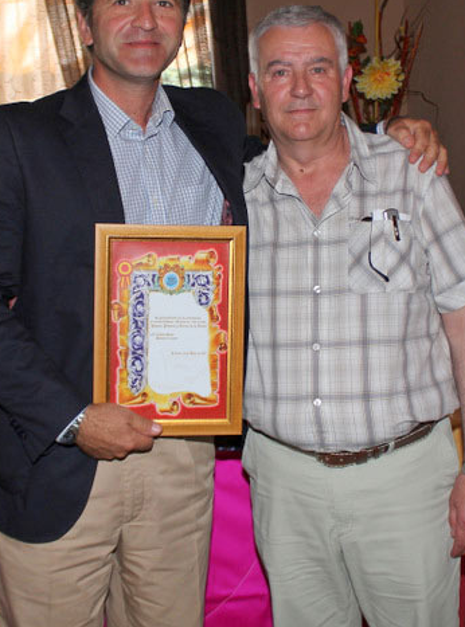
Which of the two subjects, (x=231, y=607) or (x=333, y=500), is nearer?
(x=333, y=500)

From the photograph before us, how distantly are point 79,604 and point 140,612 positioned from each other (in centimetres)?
16

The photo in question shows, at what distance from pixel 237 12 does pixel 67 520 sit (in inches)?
134

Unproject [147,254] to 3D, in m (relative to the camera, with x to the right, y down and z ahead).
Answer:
(-0.16, -0.11, 1.37)

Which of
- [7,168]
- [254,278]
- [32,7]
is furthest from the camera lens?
[32,7]

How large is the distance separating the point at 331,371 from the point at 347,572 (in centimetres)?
46

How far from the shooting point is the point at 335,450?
1.54 metres

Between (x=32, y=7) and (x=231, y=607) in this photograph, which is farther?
(x=32, y=7)

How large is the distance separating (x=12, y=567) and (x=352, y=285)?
2.83ft

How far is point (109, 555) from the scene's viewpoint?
1.50 m

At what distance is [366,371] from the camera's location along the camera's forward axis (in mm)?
1521

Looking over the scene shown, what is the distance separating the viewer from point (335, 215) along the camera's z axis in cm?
156

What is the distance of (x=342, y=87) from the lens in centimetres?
164

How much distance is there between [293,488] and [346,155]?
0.73 metres

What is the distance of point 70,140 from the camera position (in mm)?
1436

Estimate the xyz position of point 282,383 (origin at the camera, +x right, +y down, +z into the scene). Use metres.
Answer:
(0.10, 0.14, 1.55)

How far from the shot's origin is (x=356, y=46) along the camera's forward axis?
3.27 m

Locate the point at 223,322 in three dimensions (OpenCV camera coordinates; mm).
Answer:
(-17, 18, 1433)

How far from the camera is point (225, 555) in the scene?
1.90 metres

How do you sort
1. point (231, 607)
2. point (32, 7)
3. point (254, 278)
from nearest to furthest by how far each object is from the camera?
point (254, 278) → point (231, 607) → point (32, 7)

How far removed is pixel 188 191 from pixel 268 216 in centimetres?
18

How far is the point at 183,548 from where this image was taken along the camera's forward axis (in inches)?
62.4
